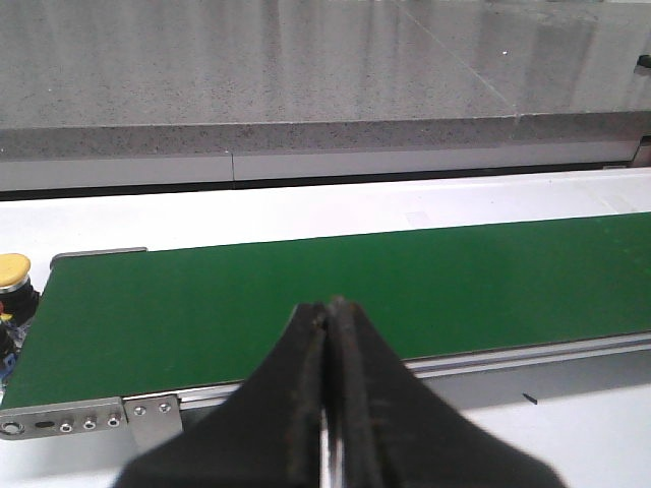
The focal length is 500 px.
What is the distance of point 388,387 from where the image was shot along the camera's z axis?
7.9cm

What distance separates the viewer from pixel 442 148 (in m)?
0.67

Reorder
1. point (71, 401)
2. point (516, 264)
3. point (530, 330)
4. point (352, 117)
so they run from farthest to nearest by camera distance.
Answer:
point (352, 117), point (516, 264), point (530, 330), point (71, 401)

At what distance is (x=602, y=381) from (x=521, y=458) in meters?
0.45

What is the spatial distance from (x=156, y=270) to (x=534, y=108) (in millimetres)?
524

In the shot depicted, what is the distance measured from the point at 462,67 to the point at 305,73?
0.25 metres

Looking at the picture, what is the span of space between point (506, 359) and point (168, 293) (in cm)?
26.8

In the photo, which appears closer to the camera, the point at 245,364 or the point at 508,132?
the point at 245,364

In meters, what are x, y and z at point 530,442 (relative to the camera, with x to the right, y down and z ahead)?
(0.159, 0.172, 0.391)

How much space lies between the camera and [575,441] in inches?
15.45

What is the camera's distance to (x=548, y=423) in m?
0.41

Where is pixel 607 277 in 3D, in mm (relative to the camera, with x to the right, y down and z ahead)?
(248, 49, 444)

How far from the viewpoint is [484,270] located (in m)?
0.44

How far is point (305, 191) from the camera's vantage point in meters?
0.66

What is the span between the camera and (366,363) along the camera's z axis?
86mm

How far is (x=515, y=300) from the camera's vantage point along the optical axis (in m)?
0.41

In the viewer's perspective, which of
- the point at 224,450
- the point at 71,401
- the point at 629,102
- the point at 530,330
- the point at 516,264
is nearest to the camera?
the point at 224,450

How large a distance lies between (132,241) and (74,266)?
0.14 meters

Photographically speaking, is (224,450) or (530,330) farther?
(530,330)

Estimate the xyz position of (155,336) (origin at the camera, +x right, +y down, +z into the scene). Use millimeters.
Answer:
(-126, 85, 370)

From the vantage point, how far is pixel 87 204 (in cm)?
61.2

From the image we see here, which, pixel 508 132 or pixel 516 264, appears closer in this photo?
pixel 516 264

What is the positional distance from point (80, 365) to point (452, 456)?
0.35m
